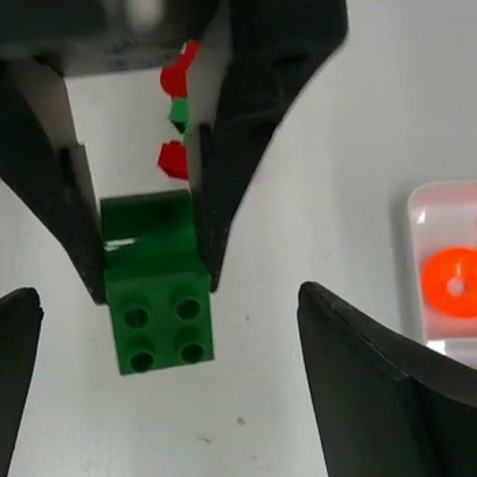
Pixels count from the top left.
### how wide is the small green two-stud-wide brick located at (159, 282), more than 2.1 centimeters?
yes

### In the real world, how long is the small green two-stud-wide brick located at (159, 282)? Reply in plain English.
Probably 5.9 centimeters.

